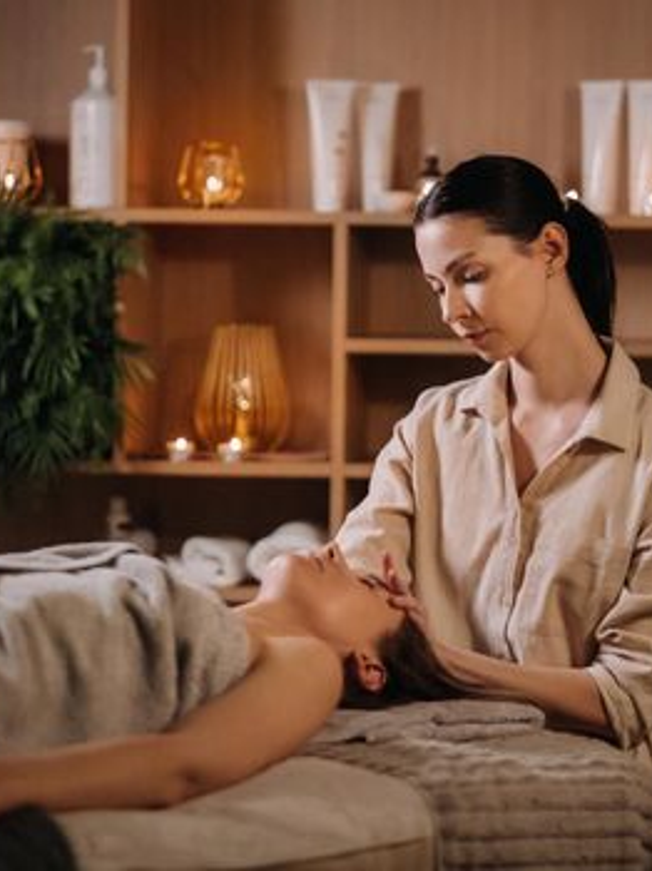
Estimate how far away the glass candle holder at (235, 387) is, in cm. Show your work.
Opposite edges: (252, 324), (253, 451)
True span ~ 24.9 cm
Span in the image = sqrt((253 - 252)**2 + (451 - 324)**2) = 127 px
Focal length ~ 2170 px
Distance from the camera = focal length * true span / span in the image = 2170 * 24.9 / 127 = 425.5 cm
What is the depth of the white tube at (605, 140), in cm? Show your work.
Opposite edges: (602, 80), (602, 217)
True span ~ 26.0 cm
Span in the image = 217 - 80 = 137 px
Distance from the camera = focal length * true span / span in the image = 2170 * 26.0 / 137 = 411.8 cm
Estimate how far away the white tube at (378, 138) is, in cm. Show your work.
Opposite edges: (382, 81), (370, 212)
True span ~ 25.2 cm
Span in the image = sqrt((382 - 370)**2 + (212 - 81)**2) = 132 px
Distance from the camera = focal length * true span / span in the image = 2170 * 25.2 / 132 = 414.3 cm
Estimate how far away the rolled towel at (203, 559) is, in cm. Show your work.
Opposite edges: (167, 560), (246, 567)
True span ~ 15.1 cm
Span in the image = sqrt((246 - 167)**2 + (567 - 560)**2) = 79 px
Distance from the camera = focal length * true span / span in the image = 2170 * 15.1 / 79 = 414.8 cm
